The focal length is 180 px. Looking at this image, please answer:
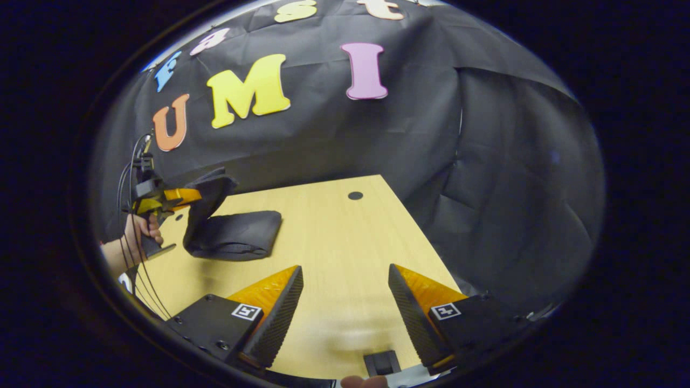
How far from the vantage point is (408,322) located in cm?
8.0

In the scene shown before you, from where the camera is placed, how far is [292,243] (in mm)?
453

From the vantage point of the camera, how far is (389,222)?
49.0 centimetres

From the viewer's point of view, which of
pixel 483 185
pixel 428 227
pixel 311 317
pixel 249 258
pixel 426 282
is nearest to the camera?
pixel 426 282

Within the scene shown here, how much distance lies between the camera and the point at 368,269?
364mm

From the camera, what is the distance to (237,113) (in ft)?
1.710

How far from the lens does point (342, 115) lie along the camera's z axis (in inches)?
23.38

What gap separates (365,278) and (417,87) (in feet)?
2.622

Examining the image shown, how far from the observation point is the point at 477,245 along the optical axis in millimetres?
744

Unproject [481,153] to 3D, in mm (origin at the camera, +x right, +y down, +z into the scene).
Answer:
(623, -233, 594)

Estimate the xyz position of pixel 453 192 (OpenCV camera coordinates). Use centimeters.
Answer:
(57.8, -3.8, 80.7)

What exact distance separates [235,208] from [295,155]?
1.180 ft

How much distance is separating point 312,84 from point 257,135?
1.031ft

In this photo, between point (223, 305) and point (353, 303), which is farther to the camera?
point (353, 303)

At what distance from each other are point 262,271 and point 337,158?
0.550 meters

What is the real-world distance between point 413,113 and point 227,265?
0.915 m

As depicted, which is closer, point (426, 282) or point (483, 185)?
point (426, 282)

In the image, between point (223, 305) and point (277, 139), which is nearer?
point (223, 305)

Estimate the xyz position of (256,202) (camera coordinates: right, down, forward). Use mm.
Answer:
(-370, 21, 645)

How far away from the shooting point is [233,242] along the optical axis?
39.1 centimetres

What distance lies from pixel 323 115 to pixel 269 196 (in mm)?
433

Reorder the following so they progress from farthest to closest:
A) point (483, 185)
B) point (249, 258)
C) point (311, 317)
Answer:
point (483, 185), point (249, 258), point (311, 317)

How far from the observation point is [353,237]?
0.456 m
